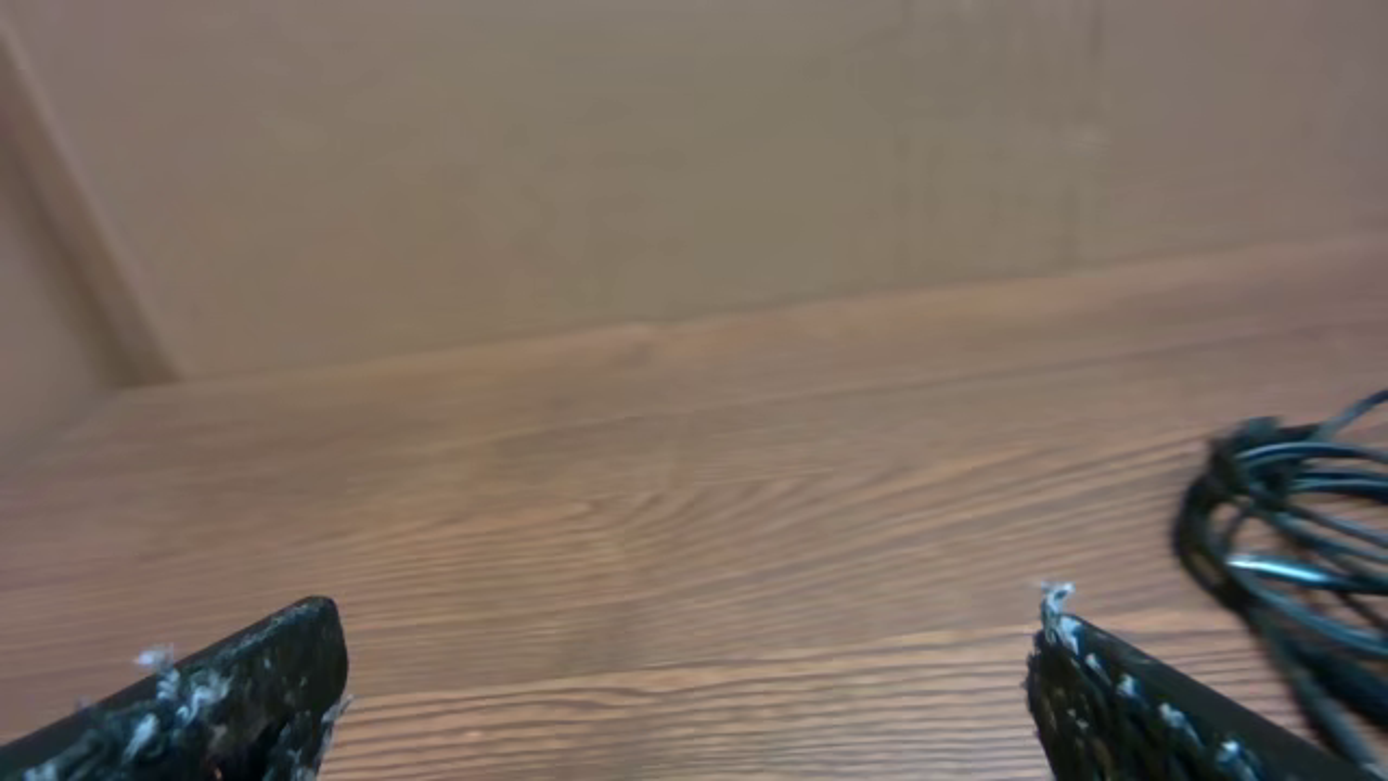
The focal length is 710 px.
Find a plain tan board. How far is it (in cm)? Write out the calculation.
Location: (393, 176)
Endpoints: (85, 188), (1072, 188)
Size in pixels = 1072 - 85 = 987 px
Real size ≈ 81.8 cm
Distance from the camera = focal length × real size / size in pixels = 710 × 81.8 / 987 = 58.8 cm
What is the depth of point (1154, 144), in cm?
56.9
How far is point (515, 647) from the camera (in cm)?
32.2
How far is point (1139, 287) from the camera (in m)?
0.56
